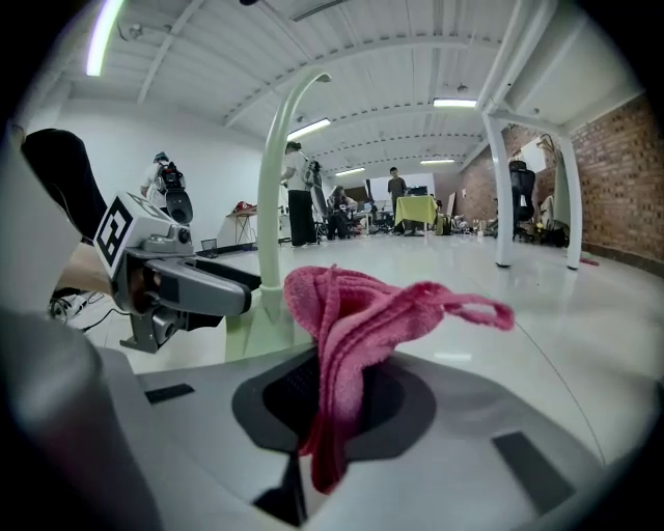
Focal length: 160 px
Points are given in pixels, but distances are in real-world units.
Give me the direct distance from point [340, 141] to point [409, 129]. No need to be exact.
2.0 m

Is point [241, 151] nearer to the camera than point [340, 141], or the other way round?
Point [241, 151]

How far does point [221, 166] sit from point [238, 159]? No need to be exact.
0.5 m

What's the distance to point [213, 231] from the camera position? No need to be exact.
2.5 m

